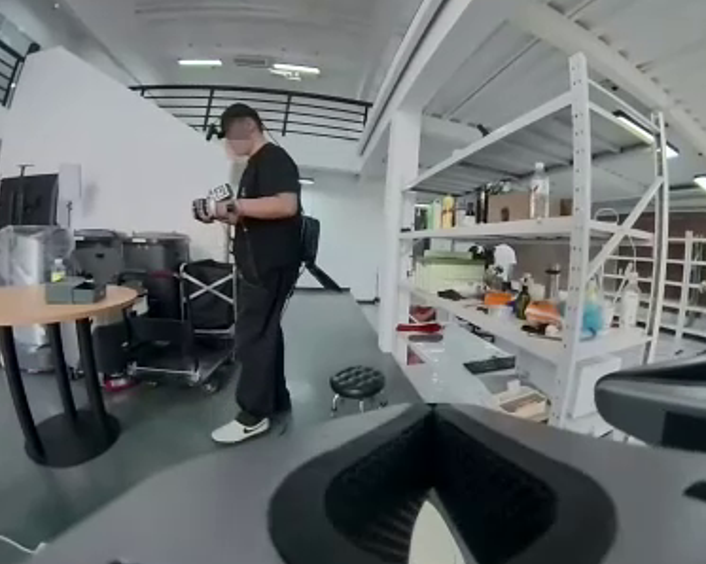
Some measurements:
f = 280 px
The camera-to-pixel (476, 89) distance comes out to 2.1 m.
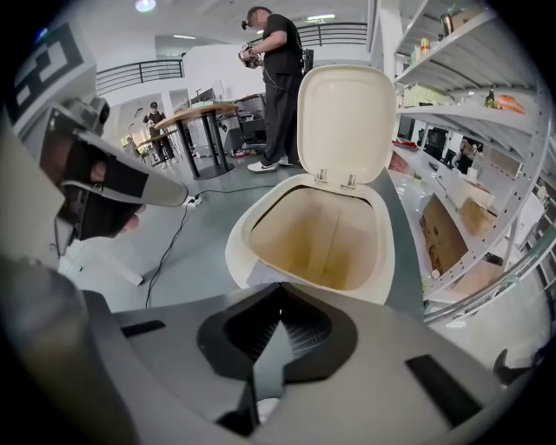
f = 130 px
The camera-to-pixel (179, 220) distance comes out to 0.9 m.
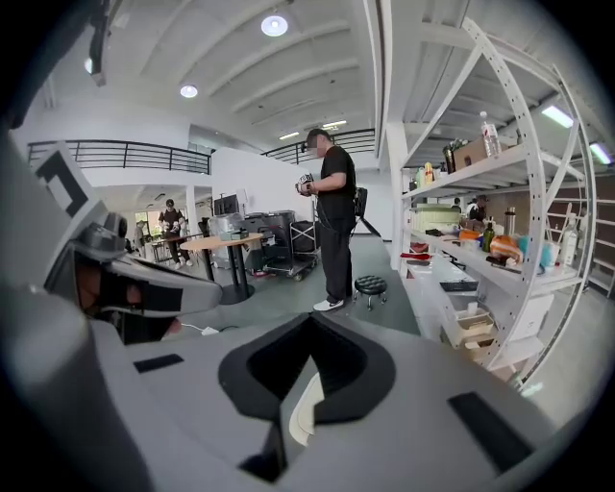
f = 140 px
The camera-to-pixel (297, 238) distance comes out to 2.7 m.
